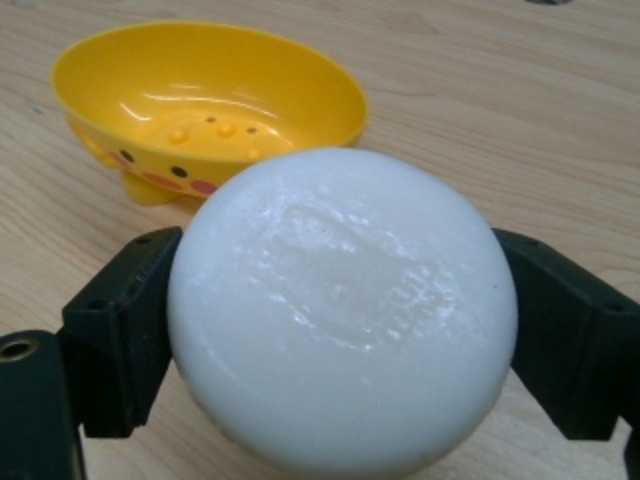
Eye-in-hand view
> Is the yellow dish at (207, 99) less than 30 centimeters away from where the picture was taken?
Yep.
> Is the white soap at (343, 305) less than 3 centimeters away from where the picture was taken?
Nope.
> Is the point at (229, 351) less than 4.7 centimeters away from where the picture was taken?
Nope.
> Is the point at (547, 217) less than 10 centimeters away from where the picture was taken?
Nope.
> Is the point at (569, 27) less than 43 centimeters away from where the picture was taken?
Yep.
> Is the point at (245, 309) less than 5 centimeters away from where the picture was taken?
Nope.
